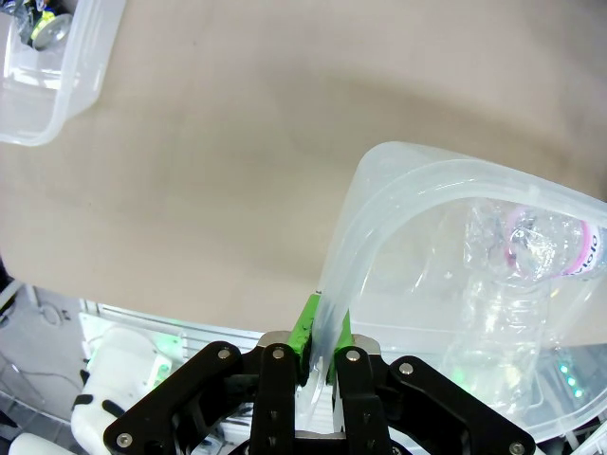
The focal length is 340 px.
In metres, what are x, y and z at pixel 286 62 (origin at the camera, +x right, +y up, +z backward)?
(-0.015, 0.156, -0.288)

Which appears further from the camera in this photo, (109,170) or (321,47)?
(109,170)

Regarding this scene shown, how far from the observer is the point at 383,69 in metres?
0.291

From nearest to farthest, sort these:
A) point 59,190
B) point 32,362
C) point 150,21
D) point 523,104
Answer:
1. point 150,21
2. point 523,104
3. point 59,190
4. point 32,362

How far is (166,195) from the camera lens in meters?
0.347

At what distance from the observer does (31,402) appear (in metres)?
2.042

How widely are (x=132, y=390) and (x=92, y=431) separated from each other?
0.413 ft

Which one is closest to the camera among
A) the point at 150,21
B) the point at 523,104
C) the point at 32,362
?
the point at 150,21

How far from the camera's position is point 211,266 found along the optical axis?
387 millimetres

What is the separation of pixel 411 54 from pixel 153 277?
380 mm

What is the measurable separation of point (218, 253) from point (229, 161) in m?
0.108

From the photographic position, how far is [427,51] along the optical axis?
28.1 centimetres

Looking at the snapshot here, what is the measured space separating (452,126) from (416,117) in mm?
41

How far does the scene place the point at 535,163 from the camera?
32.8cm

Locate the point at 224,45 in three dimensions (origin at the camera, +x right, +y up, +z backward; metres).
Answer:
(-0.073, 0.173, -0.279)

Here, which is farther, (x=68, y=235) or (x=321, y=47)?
(x=68, y=235)

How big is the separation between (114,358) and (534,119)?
2.508ft

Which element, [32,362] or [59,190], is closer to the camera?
[59,190]

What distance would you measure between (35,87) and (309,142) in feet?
1.071

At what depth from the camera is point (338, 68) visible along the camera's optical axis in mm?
291

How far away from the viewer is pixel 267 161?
332 mm

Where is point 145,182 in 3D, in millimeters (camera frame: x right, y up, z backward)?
(-169, 54, -340)

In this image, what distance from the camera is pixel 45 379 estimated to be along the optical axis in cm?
186.3
